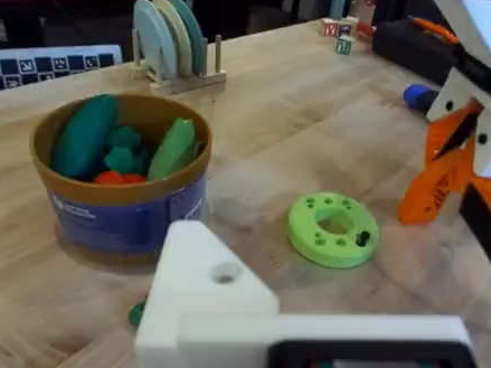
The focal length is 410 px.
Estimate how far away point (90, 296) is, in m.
0.314
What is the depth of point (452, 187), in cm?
39.3
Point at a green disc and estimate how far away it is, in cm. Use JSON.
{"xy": [332, 224], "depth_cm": 41.2}
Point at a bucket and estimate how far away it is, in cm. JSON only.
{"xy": [116, 217], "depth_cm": 28.9}
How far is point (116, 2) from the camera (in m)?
1.454
